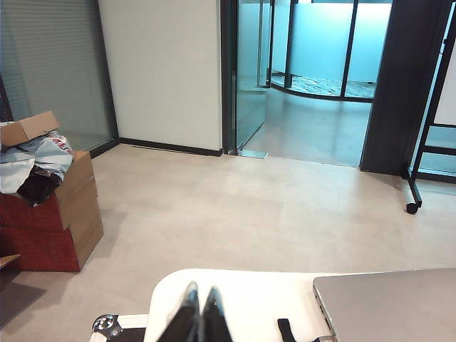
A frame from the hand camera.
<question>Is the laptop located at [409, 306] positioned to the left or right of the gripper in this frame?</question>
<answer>right</answer>
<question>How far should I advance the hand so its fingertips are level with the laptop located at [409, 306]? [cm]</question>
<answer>19.2 centimetres</answer>
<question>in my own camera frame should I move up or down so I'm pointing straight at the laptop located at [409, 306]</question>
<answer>down</answer>
